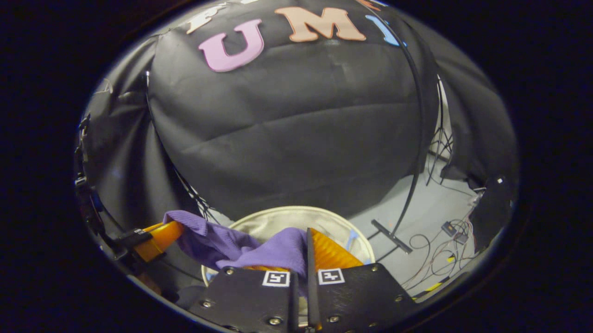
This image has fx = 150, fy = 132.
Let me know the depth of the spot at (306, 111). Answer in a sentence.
That's 51 cm.
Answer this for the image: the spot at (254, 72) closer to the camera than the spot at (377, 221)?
yes
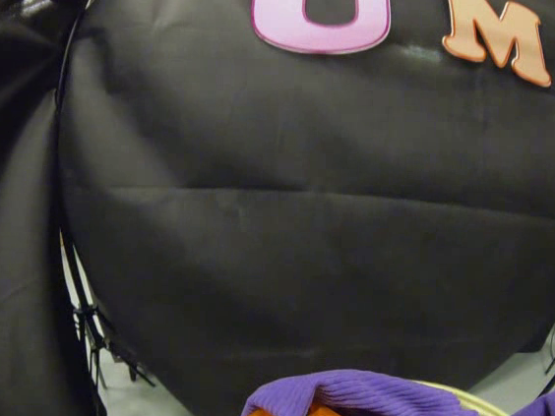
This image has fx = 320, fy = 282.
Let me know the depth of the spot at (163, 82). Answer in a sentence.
That's 47 cm.
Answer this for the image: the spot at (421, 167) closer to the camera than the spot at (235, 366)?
yes
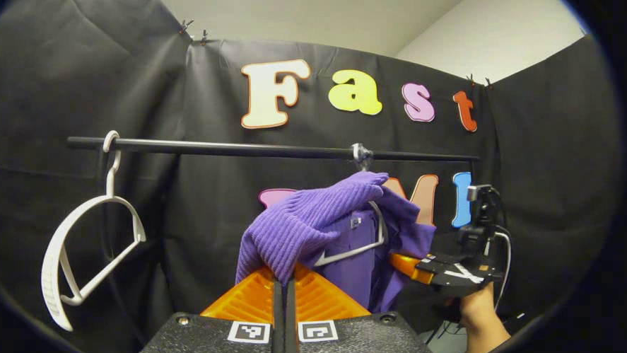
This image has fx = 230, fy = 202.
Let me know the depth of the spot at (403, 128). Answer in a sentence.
That's 87 cm.
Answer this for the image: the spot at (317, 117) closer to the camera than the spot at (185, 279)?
no
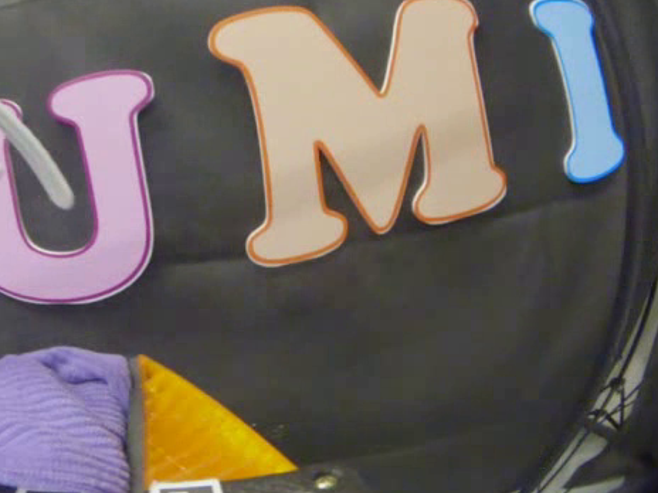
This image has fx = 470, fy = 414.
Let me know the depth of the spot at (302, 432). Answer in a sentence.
That's 56 cm.
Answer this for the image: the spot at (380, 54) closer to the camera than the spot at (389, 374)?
yes
